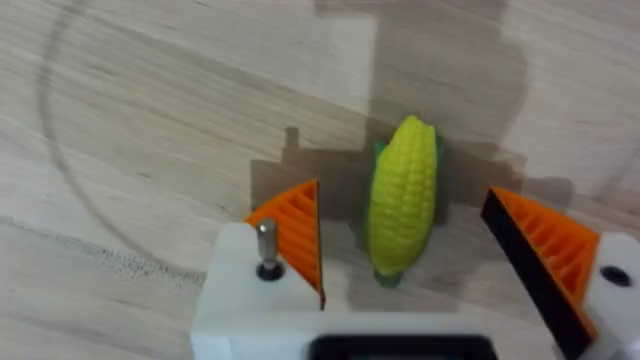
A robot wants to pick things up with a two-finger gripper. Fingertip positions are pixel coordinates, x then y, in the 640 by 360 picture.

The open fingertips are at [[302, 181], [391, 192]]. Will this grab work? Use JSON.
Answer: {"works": false, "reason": "finger_hits_object"}

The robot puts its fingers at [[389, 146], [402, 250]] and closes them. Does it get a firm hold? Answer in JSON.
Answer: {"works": false, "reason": "too_narrow"}

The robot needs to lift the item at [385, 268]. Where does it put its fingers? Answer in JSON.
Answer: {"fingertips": [[347, 195], [445, 204]]}

